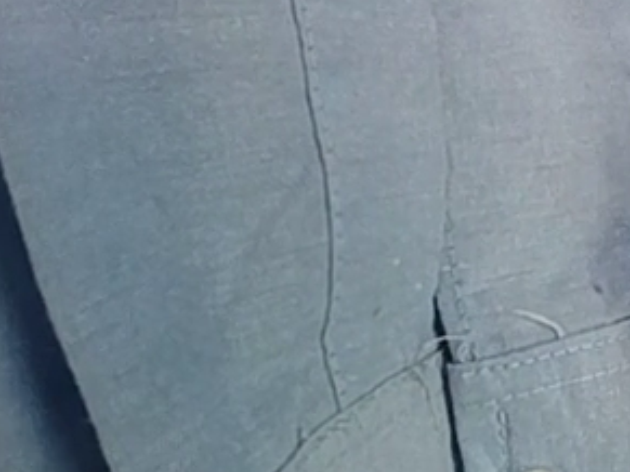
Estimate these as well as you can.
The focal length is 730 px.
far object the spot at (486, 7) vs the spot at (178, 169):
spot at (486, 7)
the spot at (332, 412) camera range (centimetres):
10.6
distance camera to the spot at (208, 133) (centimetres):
9.6
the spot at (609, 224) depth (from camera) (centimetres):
13.2
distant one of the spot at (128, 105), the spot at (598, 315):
spot at (598, 315)
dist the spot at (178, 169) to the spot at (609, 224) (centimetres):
8.3
